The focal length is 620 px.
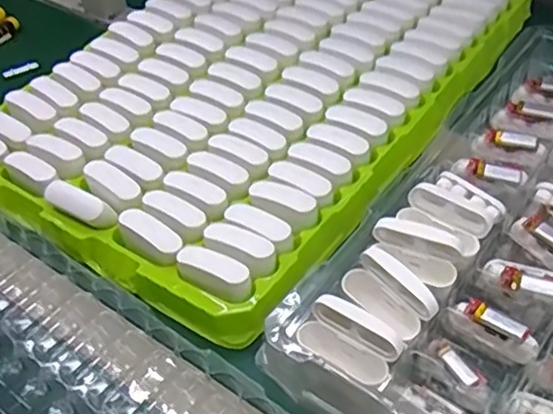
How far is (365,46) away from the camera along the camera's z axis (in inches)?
26.61

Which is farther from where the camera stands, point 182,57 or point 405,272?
point 182,57

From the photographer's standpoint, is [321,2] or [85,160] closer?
[85,160]

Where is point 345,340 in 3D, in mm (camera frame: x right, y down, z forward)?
(46, 89, 402)

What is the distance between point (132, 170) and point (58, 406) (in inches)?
8.82

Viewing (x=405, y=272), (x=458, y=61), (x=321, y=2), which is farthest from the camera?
(x=321, y=2)

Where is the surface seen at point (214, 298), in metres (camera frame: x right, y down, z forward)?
(-0.048, 0.071, 0.477)

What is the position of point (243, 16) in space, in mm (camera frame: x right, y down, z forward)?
(-38, -226, 775)

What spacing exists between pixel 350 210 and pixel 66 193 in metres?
0.25

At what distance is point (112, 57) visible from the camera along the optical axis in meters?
0.74

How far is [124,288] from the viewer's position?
511 millimetres

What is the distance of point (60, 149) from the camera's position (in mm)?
597

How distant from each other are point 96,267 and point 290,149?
20.3 centimetres

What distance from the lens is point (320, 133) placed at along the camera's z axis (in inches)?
23.35

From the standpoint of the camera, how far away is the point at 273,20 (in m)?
0.73

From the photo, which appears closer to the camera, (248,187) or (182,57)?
(248,187)

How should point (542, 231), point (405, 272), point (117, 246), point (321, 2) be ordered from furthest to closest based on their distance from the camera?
point (321, 2) > point (117, 246) > point (542, 231) > point (405, 272)

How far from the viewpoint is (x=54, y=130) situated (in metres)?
0.62

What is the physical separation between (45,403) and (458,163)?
376mm

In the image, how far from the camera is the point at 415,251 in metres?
0.45

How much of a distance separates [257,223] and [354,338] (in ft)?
0.51

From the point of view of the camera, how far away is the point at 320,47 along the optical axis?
26.75 inches

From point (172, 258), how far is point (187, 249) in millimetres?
15
